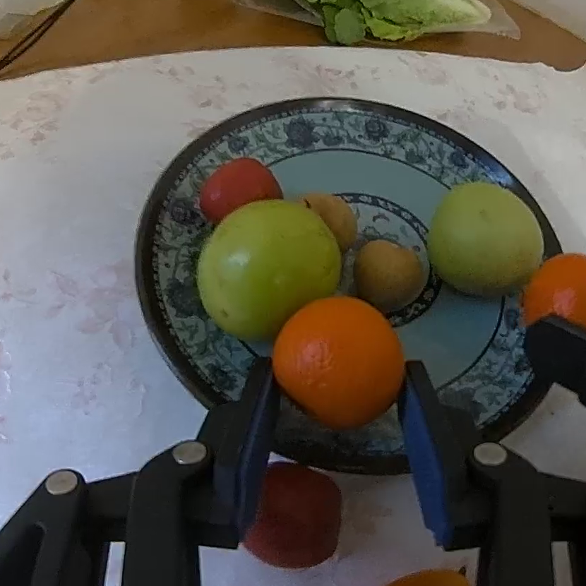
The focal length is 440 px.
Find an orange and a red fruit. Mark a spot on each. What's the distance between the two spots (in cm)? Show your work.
Orange: at (337, 351), depth ≈ 10.3 cm
Red fruit: at (239, 186), depth ≈ 15.1 cm
Offset in the image plane ≈ 6.0 cm
Depth offset = 15.1 - 10.3 = 4.8 cm
Distance = √(offset in the image plane² + depth offset²) = √(6.0² + 4.8²) = 7.7 cm
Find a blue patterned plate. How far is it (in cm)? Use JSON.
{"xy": [353, 108], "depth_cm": 21.3}
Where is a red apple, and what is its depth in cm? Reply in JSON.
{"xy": [296, 520], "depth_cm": 9.6}
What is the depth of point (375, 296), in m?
0.150
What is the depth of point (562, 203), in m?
0.226
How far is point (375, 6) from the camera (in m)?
0.298
